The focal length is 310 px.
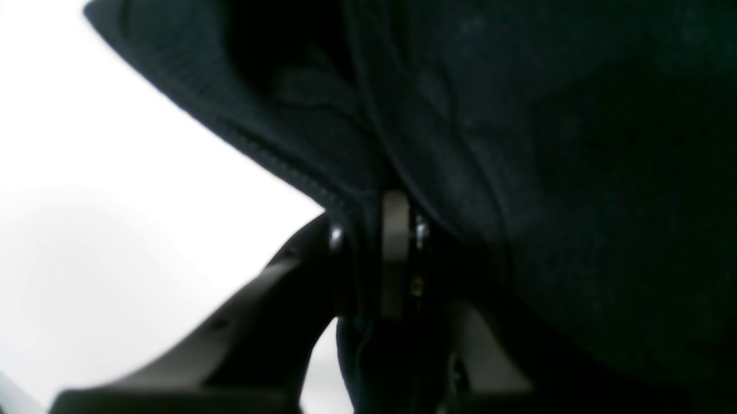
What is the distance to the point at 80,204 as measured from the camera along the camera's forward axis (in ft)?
0.497

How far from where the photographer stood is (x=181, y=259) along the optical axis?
0.146 metres

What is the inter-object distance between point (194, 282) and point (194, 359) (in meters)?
0.113

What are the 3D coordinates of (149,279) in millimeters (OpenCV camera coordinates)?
(-113, 35, 156)

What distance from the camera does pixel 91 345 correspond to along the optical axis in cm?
19.9

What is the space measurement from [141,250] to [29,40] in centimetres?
9.8

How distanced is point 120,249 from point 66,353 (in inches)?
5.32

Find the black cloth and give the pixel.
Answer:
[547, 144]

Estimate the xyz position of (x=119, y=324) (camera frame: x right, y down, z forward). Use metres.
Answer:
(-0.147, 0.066, 0.178)

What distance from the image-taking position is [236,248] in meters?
0.138

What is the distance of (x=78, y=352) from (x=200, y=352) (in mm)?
241

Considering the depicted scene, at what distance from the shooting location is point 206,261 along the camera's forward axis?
144 mm

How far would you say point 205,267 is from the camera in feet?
0.474

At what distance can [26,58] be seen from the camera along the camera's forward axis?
0.128m

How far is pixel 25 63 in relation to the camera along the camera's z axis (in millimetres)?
129
